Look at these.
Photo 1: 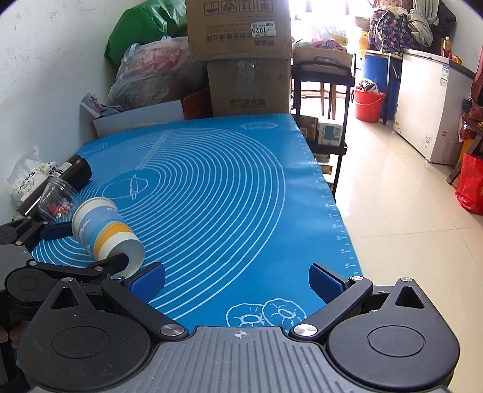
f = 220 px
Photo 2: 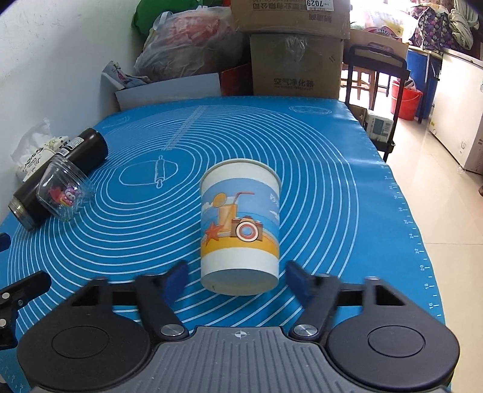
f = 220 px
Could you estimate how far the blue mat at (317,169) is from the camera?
Around 268mm.
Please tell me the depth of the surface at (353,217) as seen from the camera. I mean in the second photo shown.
Looks like 207mm.
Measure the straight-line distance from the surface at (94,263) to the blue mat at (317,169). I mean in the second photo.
Best guess: 276mm.
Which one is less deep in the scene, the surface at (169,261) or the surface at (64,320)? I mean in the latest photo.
That would be the surface at (64,320).
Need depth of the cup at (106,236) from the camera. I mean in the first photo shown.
Its depth is about 186mm.
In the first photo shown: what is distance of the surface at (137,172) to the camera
Looks like 400mm.
